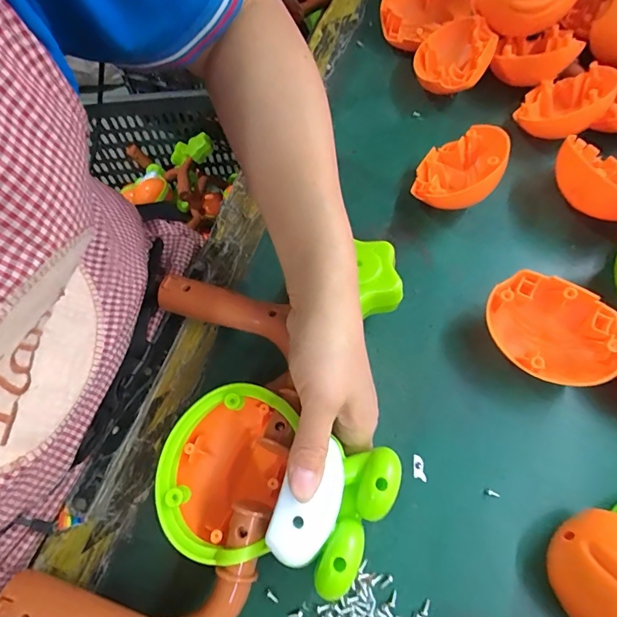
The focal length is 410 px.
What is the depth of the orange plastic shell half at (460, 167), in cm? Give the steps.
Edge pixels: (410, 192), (510, 138)
True size ≈ 10.2 cm
Apparent size = √((510 - 410)² + (192 - 138)²) = 114 px
Distance = focal length × true size / apparent size = 410 × 10.2 / 114 = 36.7 cm
